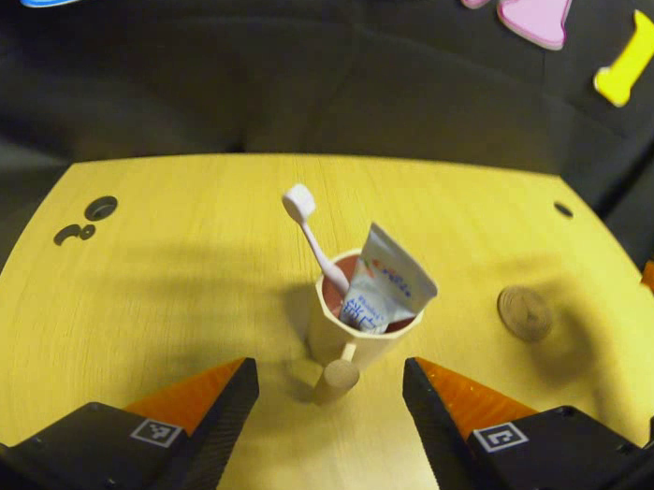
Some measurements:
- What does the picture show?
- It shows a cup with a toothbrush and a printed packet in it on a yellow table, seen from above a robot gripper's fingers.
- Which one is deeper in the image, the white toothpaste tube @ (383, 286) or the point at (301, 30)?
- The point at (301, 30)
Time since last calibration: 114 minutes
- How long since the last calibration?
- It has been 114 minutes.
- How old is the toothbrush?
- I can't tell its age from the photo.
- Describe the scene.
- A light-coloured cup holding a toothbrush and a printed tube or packet stands on a yellow tabletop. A flat, round brown disc lies to its right, and dark material hangs behind the table. Two black and orange gripper fingers reach in from the bottom of the view.
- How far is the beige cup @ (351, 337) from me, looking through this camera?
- Roughly 16.2 centimetres
